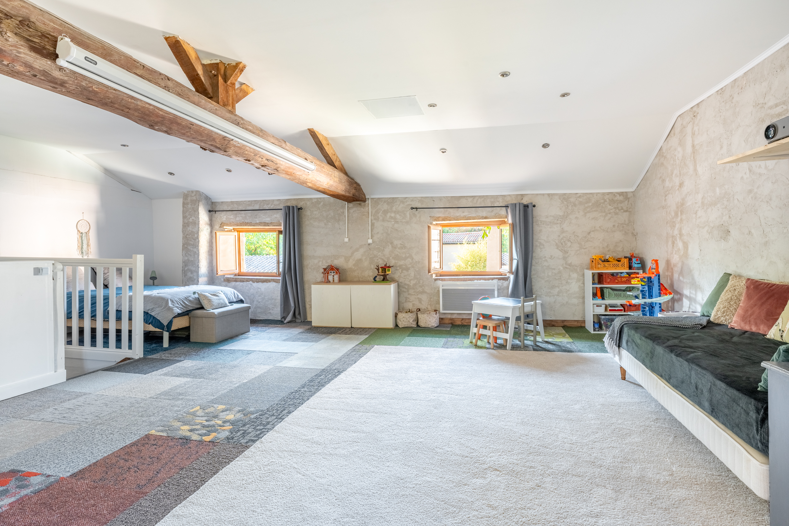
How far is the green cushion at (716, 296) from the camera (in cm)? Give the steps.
Opposite edges: (727, 272), (703, 315)
Real size ≈ 44.0 cm
Size in pixels = √((727 - 703)² + (315 - 272)²) = 49 px
Focal length ≈ 420 px
Depth = focal length · real size / size in pixels = 420 · 44.0 / 49 = 377.1 cm
